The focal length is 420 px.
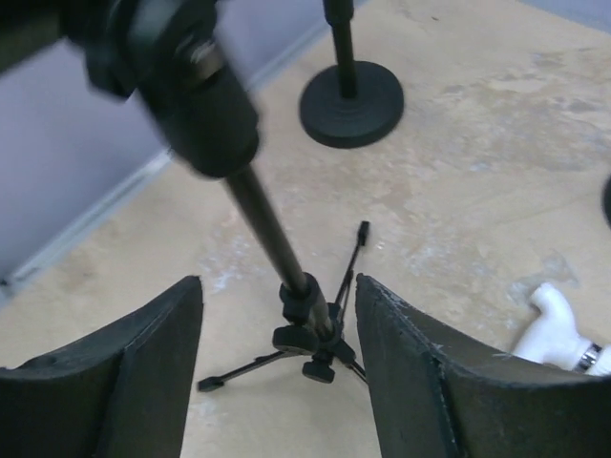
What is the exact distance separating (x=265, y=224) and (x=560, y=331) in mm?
261

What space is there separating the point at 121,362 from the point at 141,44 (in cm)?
6.1

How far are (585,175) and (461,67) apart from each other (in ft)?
0.54

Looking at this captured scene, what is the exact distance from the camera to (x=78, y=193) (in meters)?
0.47

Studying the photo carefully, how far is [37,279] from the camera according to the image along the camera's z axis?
16.27 inches

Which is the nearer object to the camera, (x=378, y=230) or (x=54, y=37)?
(x=54, y=37)

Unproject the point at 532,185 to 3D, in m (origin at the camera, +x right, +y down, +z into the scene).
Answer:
(0.197, -0.038, 0.372)

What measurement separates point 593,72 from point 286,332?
1.351ft

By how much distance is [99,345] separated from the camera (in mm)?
85

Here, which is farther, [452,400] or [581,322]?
[581,322]

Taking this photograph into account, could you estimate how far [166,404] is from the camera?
10.1 cm

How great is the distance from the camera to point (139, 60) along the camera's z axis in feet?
0.23

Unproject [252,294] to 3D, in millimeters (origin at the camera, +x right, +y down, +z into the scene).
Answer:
(-48, 58, 367)

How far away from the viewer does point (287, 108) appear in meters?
0.46

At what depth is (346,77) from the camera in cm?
40.7

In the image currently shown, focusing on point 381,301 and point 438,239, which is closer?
point 381,301

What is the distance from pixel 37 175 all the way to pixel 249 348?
0.29 m

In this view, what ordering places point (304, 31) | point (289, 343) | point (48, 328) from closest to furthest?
point (289, 343)
point (48, 328)
point (304, 31)

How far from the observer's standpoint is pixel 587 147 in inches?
14.97

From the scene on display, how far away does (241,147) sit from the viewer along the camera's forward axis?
0.299 feet

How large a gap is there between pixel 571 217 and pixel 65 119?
1.567 feet

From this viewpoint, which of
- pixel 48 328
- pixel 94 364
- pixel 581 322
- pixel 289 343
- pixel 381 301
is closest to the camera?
pixel 94 364

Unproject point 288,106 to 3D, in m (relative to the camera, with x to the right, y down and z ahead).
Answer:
(-0.019, -0.136, 0.461)
